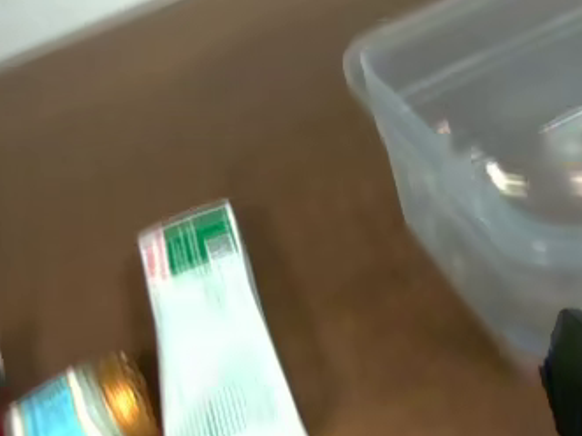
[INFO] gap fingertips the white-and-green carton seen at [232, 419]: 13.3 cm
